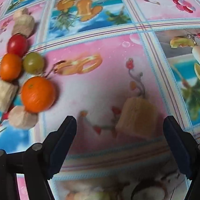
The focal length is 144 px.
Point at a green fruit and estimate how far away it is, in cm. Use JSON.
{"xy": [33, 62], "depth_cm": 13.6}
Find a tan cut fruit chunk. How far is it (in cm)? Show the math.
Position in the image: (137, 120)
Edges: (121, 111), (156, 124)
Size in pixels = √((156 - 121)² + (124 - 111)²) = 37 px
Actual size ≈ 3.6 cm
Distance from the camera = focal length × actual size / size in pixels = 144 × 3.6 / 37 = 14.0 cm
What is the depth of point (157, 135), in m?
0.121
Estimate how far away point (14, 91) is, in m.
0.131
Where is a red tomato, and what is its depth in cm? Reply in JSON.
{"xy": [17, 45], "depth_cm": 14.6}
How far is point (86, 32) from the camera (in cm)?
17.9
